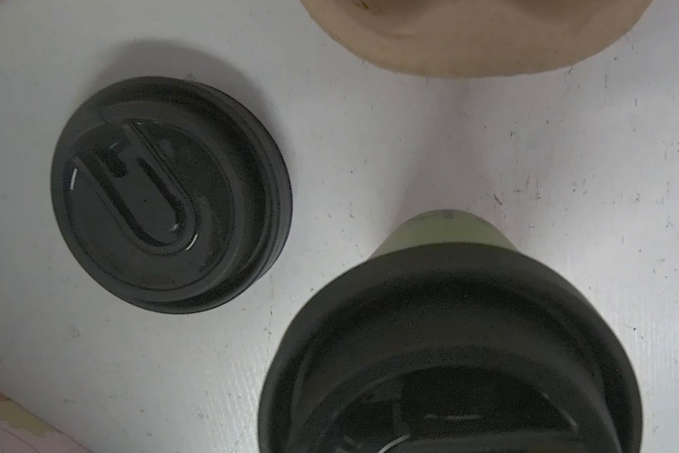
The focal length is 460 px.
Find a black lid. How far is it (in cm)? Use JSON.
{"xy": [172, 202], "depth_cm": 17.3}
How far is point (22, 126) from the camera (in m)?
0.20
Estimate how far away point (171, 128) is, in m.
0.17
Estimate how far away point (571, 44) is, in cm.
13.2
